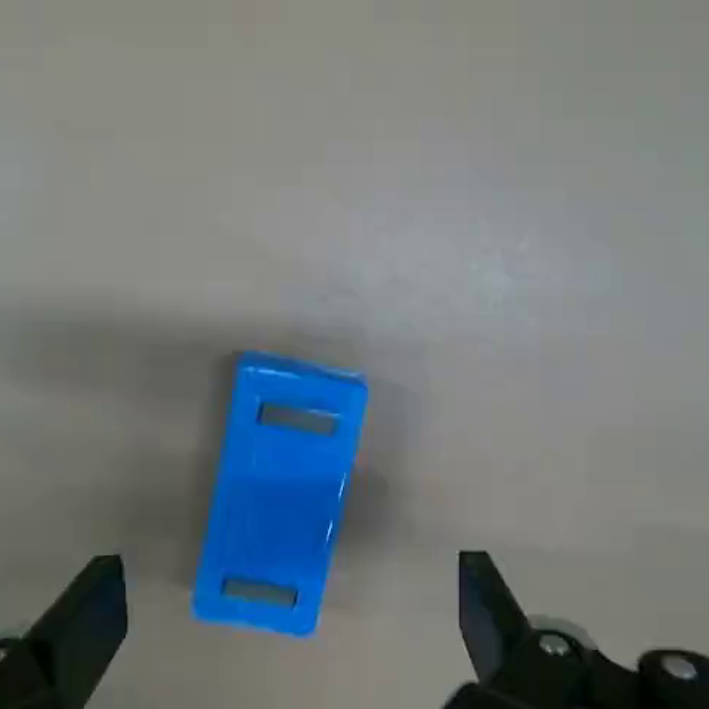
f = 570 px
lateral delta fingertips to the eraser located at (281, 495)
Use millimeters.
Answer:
Left by 10 millimeters.
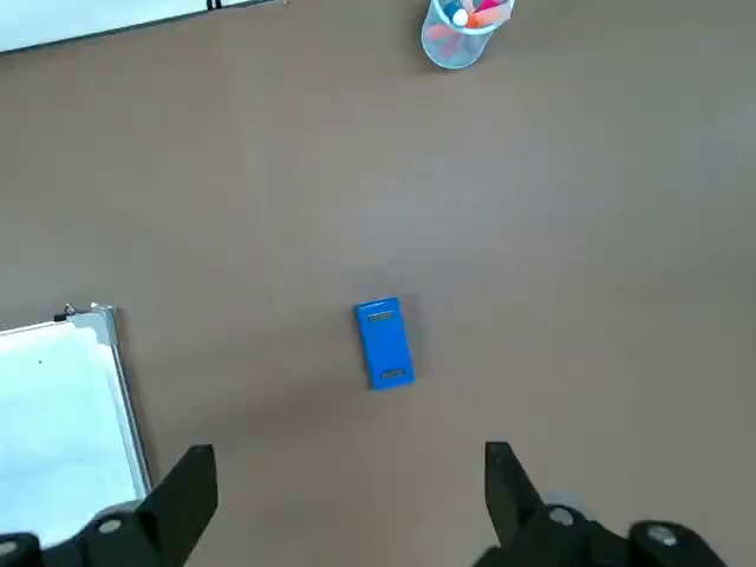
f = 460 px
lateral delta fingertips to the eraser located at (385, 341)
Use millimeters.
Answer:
Right by 14 millimeters.
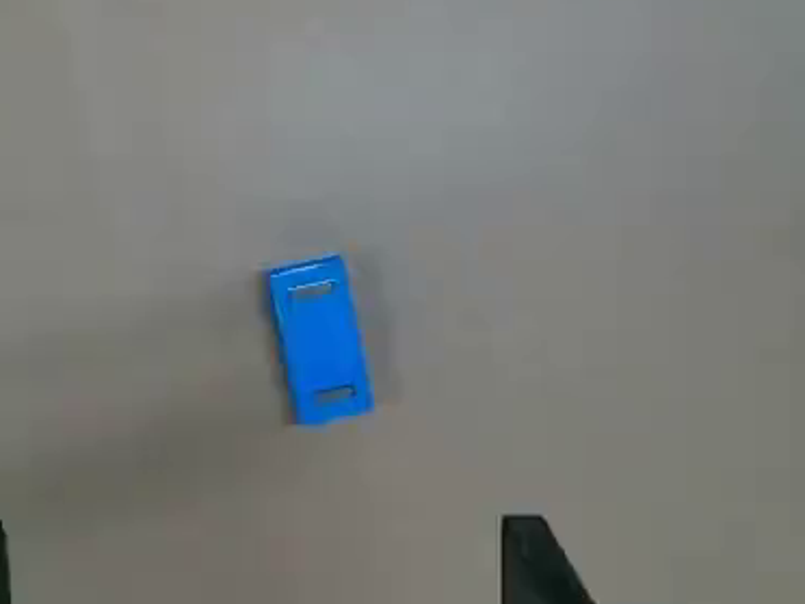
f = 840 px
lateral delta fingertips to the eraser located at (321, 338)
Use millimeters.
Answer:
Right by 16 millimeters.
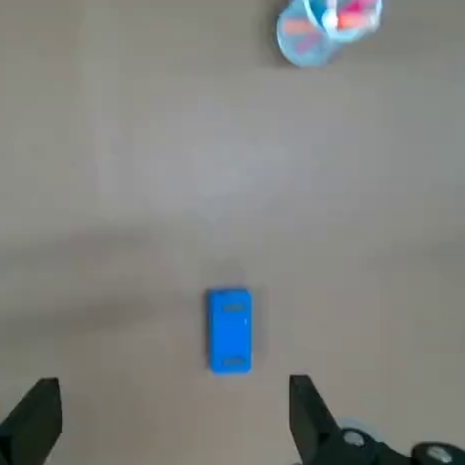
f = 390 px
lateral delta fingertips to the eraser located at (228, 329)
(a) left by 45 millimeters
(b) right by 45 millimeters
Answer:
b
